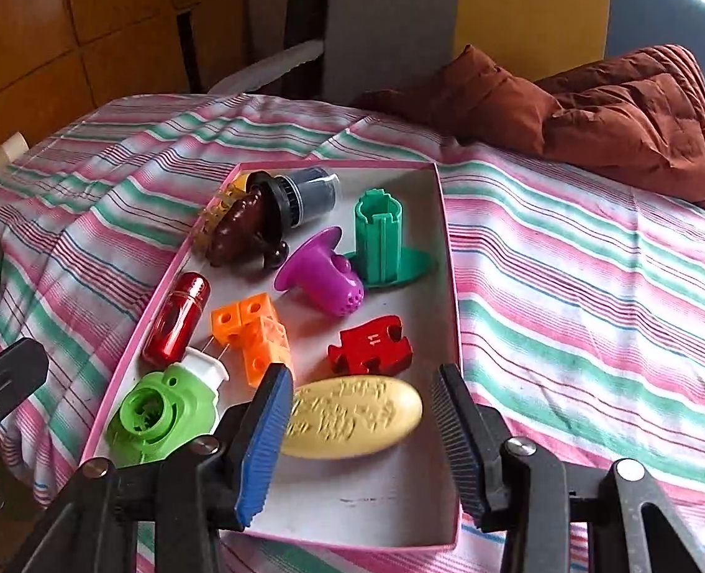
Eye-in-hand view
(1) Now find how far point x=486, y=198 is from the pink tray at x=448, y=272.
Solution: 4.9in.
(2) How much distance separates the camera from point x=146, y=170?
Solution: 15.9in.
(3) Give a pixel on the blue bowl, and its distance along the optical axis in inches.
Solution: This photo doesn't show any blue bowl.
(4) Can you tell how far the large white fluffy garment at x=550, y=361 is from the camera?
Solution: I'd need a view that shows the large white fluffy garment, and this one doesn't.
